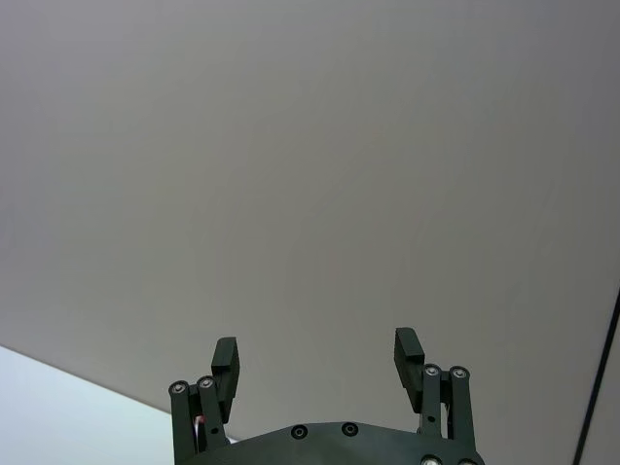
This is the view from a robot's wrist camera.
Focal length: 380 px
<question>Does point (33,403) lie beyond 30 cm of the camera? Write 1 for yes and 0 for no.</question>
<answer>1</answer>
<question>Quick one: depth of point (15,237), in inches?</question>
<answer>19.5 in.</answer>
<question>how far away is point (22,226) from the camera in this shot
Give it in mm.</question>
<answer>486 mm.</answer>
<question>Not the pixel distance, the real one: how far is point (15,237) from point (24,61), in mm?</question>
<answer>221 mm.</answer>
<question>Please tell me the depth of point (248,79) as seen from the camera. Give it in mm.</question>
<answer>327 mm.</answer>
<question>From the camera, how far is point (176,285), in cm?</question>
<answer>40.6 cm.</answer>
